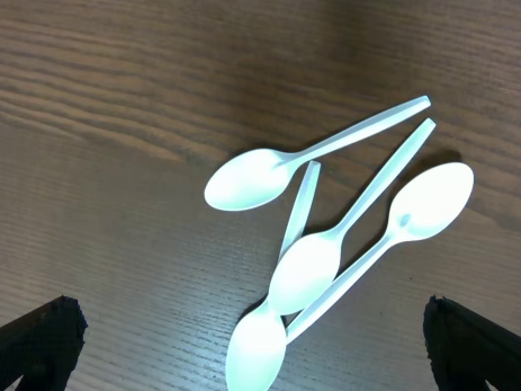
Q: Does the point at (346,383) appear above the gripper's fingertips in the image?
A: No.
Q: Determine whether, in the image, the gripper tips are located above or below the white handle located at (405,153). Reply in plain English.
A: In the image, the gripper tips are below the white handle located at (405,153).
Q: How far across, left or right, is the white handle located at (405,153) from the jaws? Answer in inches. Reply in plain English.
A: The side offset from the fingertips to the white handle located at (405,153) works out to 4.3 in to the right.
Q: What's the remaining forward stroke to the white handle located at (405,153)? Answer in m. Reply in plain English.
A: The forward distance from the fingertips along the tool axis to the white handle located at (405,153) is 0.166 m.
